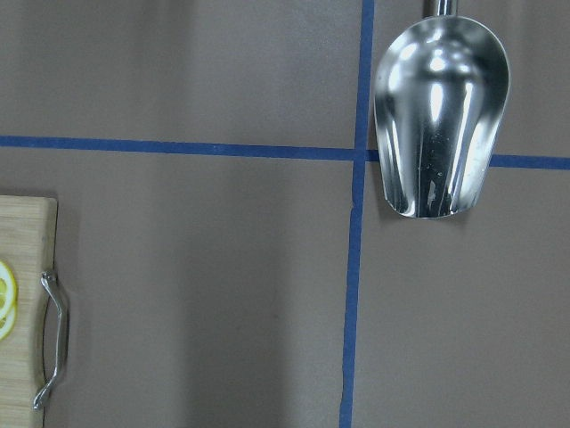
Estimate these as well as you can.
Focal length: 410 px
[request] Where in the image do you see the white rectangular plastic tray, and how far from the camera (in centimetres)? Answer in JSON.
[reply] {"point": null, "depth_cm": null}
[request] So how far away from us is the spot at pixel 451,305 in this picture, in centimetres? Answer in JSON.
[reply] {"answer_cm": 33.6}
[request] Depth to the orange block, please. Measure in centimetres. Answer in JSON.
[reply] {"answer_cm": null}
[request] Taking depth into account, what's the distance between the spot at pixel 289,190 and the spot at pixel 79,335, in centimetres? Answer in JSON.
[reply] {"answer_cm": 22.2}
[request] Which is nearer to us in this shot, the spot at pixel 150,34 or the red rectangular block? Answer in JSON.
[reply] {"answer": null}
